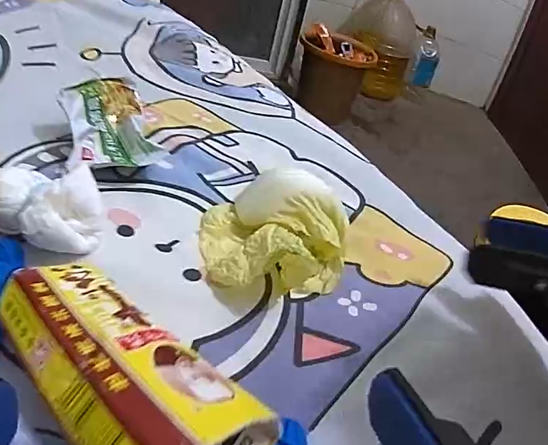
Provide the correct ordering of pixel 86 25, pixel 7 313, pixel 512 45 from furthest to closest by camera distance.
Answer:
pixel 512 45
pixel 86 25
pixel 7 313

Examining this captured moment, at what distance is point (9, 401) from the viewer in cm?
9.0

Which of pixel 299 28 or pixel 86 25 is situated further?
pixel 299 28

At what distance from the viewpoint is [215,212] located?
28.3cm

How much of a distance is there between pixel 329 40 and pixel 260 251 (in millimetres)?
1332

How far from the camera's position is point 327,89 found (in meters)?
1.45

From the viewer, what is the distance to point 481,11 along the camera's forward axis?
1769mm

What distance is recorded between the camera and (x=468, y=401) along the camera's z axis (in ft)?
0.71

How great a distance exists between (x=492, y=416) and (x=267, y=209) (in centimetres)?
18.1

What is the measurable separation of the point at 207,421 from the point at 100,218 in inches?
6.11

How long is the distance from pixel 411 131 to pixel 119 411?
68.47 inches

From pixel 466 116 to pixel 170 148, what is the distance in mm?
2022

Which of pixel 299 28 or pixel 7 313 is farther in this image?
pixel 299 28

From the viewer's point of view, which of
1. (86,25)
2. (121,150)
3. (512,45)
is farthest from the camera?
(512,45)

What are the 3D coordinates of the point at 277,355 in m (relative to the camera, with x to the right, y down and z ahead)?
(0.003, 0.067, 0.218)

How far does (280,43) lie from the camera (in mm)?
1335

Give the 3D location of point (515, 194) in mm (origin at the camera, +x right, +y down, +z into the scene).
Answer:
(983, -125, 1586)

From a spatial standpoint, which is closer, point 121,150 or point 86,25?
point 121,150

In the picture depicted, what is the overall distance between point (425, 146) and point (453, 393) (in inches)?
60.62

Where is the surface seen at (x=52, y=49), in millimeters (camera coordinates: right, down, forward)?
(-228, -192, 403)

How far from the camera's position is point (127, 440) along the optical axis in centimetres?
10.7

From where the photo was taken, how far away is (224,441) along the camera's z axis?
11.2 centimetres

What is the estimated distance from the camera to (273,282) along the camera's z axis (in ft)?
0.83
